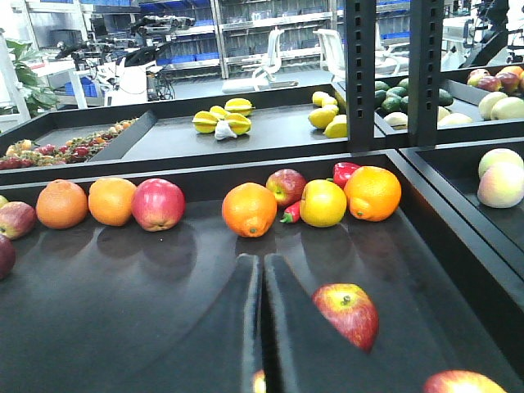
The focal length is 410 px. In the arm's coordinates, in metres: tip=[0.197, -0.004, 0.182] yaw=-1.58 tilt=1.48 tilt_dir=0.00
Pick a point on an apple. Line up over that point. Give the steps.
Apple: pixel (348, 313)
Going straight down, the gripper lands: below the image
Error right in the image ≈ 0.064 m
Error up in the image ≈ 0.213 m
Image right, in the arm's axes = (cos(yaw), sin(yaw)) = (cos(-1.58), sin(-1.58)) = (-0.009, -1.000)
Image up, in the arm's axes = (-sin(yaw), cos(yaw)) = (1.000, -0.009)
Move = error right * image right + error up * image up = 0.064 * (-0.009, -1.000) + 0.213 * (1.000, -0.009) = (0.212, -0.066) m
New position = tip + move = (0.197, -0.004) + (0.212, -0.066) = (0.409, -0.070) m
Distance to move = sqrt(0.212^2 + (-0.066)^2) = 0.222 m
Lined up to begin with (within 0.02 m)? 0.222 >= 0.02, so no
